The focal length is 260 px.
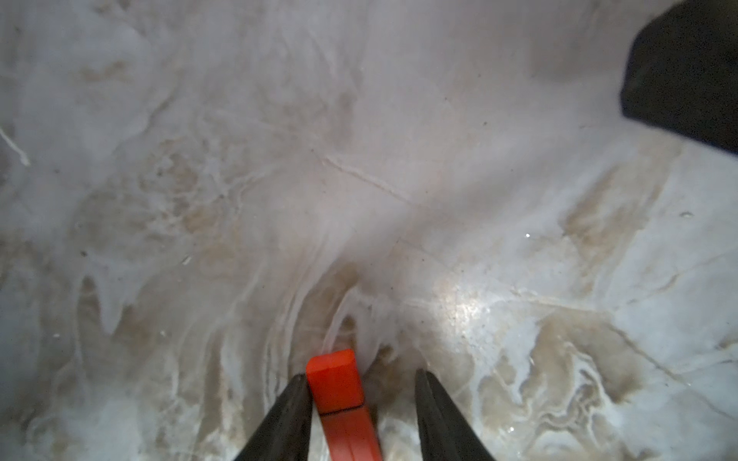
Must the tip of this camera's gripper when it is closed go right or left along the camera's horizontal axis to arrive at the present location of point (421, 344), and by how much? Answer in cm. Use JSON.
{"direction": "right", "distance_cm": 1.9}

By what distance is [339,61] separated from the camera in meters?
0.075

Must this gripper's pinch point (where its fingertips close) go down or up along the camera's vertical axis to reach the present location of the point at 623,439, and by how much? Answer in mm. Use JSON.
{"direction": "down", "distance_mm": 18}

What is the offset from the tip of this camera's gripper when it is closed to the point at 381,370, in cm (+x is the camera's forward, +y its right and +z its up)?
(-0.7, 0.5, 0.8)

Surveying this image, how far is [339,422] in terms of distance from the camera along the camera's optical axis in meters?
0.083

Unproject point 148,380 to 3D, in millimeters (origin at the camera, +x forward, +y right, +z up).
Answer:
(91, -76, -47)

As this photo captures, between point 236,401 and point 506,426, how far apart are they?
0.096m

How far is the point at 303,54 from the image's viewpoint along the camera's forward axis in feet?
0.247

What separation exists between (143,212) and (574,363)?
15.0cm

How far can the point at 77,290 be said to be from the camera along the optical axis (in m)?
0.086

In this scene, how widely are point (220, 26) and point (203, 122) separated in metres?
0.026

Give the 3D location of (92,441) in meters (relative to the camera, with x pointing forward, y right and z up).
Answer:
(0.095, -0.101, -0.071)

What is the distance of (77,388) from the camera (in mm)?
92

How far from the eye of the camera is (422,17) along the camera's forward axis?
73mm

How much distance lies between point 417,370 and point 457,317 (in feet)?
0.072

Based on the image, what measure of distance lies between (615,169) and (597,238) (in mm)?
20

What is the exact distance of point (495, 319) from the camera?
8.6 cm

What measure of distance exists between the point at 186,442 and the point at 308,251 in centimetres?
8.2

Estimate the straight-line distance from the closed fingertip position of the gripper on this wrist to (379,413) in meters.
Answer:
0.010

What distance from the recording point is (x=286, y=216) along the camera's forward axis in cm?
8.2

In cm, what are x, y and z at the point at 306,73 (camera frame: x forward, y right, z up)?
(7.6, -1.7, 4.5)

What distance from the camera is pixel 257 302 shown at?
0.086 metres
